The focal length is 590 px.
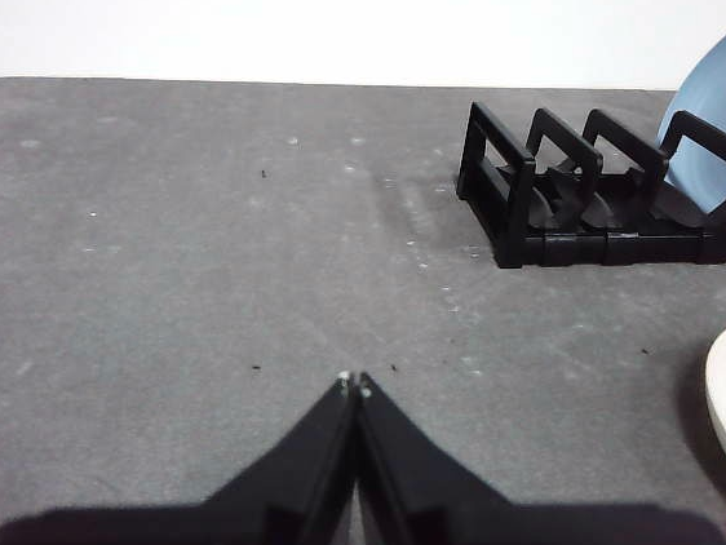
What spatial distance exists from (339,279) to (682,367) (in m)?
0.201

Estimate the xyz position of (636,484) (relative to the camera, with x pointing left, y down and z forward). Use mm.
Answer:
(-119, 93, 258)

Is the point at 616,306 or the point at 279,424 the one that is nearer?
the point at 279,424

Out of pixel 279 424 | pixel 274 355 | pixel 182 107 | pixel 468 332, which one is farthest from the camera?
pixel 182 107

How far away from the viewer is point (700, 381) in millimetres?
318

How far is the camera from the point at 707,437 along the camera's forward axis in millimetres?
285

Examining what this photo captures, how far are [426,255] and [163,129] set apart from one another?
1.008 ft

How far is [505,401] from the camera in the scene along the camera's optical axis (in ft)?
0.967

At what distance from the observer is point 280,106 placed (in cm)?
63.9

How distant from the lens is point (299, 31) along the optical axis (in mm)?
693

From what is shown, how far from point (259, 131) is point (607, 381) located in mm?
400

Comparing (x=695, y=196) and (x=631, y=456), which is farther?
(x=695, y=196)

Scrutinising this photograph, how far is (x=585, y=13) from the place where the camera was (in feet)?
2.431

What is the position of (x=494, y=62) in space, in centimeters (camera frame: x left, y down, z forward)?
(-16.8, -26.9, 75.8)

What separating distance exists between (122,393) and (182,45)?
0.523 meters

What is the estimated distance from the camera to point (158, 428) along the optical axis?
0.863 feet

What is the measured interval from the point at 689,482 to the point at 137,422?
247 mm

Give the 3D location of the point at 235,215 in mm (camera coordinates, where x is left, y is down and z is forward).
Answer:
(93, -42, 429)

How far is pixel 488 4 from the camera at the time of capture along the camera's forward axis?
28.11 inches

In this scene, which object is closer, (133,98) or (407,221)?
(407,221)

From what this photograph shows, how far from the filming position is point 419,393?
29.4cm

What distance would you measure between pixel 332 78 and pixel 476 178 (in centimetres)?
34.0

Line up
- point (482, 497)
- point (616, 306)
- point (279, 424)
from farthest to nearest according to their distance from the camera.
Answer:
point (616, 306) > point (279, 424) > point (482, 497)
